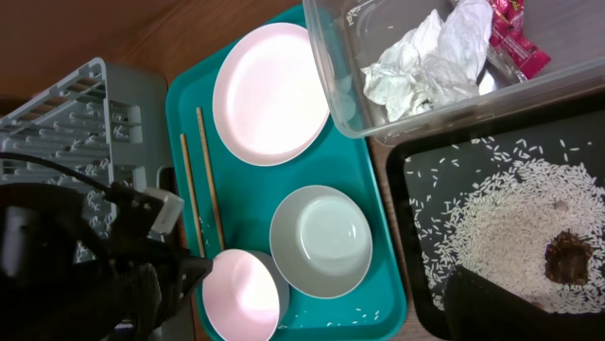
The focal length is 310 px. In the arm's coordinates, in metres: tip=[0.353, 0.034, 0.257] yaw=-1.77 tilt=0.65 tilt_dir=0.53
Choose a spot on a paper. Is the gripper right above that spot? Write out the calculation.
Paper: pixel (414, 89)
Going straight down, the gripper lands at: (411, 211)
Offset right in the picture ≈ 0.007 m
Offset up in the picture ≈ 0.123 m
Picture right, in the arm's axes = (cos(yaw), sin(yaw)) = (cos(-1.77), sin(-1.77)) = (-0.198, -0.980)
Picture up, in the arm's axes = (-sin(yaw), cos(yaw)) = (0.980, -0.198)
Move = offset right × picture right + offset up × picture up = 0.007 × (-0.198, -0.980) + 0.123 × (0.980, -0.198) = (0.119, -0.031) m
Target = tip + move = (0.353, 0.034) + (0.119, -0.031) = (0.472, 0.003) m
Distance to move = √(0.119² + (-0.031)²) = 0.123 m
Lined up (within 0.02 m)? 0.123 ≥ 0.02, so no
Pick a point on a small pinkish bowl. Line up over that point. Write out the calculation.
Small pinkish bowl: pixel (244, 288)
Going straight down, the gripper lands at: (411, 211)
Offset right in the picture ≈ -0.215 m
Offset up in the picture ≈ -0.115 m
Picture right, in the arm's axes = (cos(yaw), sin(yaw)) = (cos(-1.77), sin(-1.77)) = (-0.198, -0.980)
Picture up, in the arm's axes = (-sin(yaw), cos(yaw)) = (0.980, -0.198)
Move = offset right × picture right + offset up × picture up = -0.215 × (-0.198, -0.980) + (-0.115) × (0.980, -0.198) = (-0.070, 0.233) m
Target = tip + move = (0.353, 0.034) + (-0.070, 0.233) = (0.283, 0.267) m
Distance to move = √((-0.070)² + 0.233²) = 0.243 m
Lined up before the move (within 0.02 m)? 0.243 ≥ 0.02, so no
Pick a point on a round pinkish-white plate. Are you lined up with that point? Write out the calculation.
Round pinkish-white plate: pixel (269, 103)
Going straight down, the gripper lands at: (411, 211)
Offset right in the picture ≈ -0.180 m
Offset up in the picture ≈ 0.135 m
Picture right, in the arm's axes = (cos(yaw), sin(yaw)) = (cos(-1.77), sin(-1.77)) = (-0.198, -0.980)
Picture up, in the arm's axes = (-sin(yaw), cos(yaw)) = (0.980, -0.198)
Move = offset right × picture right + offset up × picture up = -0.180 × (-0.198, -0.980) + 0.135 × (0.980, -0.198) = (0.168, 0.150) m
Target = tip + move = (0.353, 0.034) + (0.168, 0.150) = (0.521, 0.184) m
Distance to move = √(0.168² + 0.150²) = 0.225 m
Lined up (within 0.02 m)? 0.225 ≥ 0.02, so no
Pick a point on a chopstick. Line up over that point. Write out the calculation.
Chopstick: pixel (200, 118)
Going straight down, the gripper lands at: (411, 211)
Offset right in the picture ≈ -0.309 m
Offset up in the picture ≈ 0.125 m
Picture right, in the arm's axes = (cos(yaw), sin(yaw)) = (cos(-1.77), sin(-1.77)) = (-0.198, -0.980)
Picture up, in the arm's axes = (-sin(yaw), cos(yaw)) = (0.980, -0.198)
Move = offset right × picture right + offset up × picture up = -0.309 × (-0.198, -0.980) + 0.125 × (0.980, -0.198) = (0.184, 0.278) m
Target = tip + move = (0.353, 0.034) + (0.184, 0.278) = (0.537, 0.312) m
Distance to move = √(0.184² + 0.278²) = 0.333 m
Lined up before the move (within 0.02 m)? 0.333 ≥ 0.02, so no
